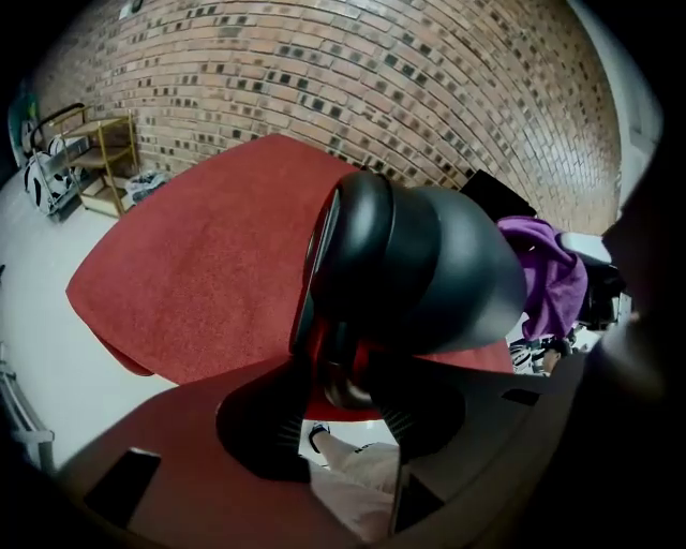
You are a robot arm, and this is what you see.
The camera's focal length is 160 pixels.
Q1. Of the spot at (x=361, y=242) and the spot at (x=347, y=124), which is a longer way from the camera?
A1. the spot at (x=347, y=124)

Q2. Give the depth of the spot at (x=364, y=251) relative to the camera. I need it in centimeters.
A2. 6.1cm

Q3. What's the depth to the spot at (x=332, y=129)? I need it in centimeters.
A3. 56.7cm

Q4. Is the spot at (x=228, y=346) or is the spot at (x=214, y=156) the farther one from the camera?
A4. the spot at (x=214, y=156)

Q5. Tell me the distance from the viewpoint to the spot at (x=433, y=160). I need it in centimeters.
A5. 61.4cm

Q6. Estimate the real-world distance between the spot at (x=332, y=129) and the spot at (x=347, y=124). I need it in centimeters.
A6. 6.7cm

